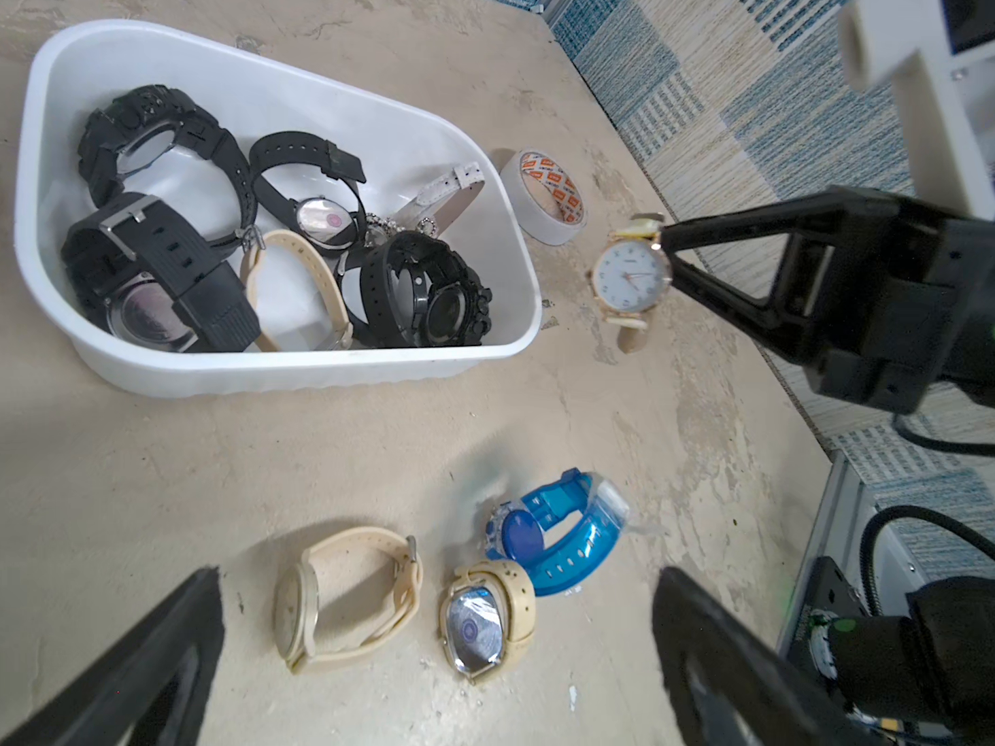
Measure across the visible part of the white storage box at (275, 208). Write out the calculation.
True span ≈ 24.3 cm
Edges: (15, 208), (511, 208)
Span in the image = 511 - 15 = 496 px
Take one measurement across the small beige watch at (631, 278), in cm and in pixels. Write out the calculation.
True span ≈ 3.2 cm
Edges: (595, 262), (664, 293)
Span in the image = √((664 - 595)² + (293 - 262)²) = 76 px
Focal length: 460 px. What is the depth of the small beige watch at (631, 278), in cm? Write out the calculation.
Distance = focal length · true span / span in the image = 460 · 3.2 / 76 = 19.4 cm
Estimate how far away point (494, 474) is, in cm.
28.0
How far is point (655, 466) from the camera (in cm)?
36.7
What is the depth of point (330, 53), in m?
0.375
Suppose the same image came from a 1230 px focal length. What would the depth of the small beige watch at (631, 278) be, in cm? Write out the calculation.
Distance = focal length · true span / span in the image = 1230 · 3.2 / 76 = 51.8 cm
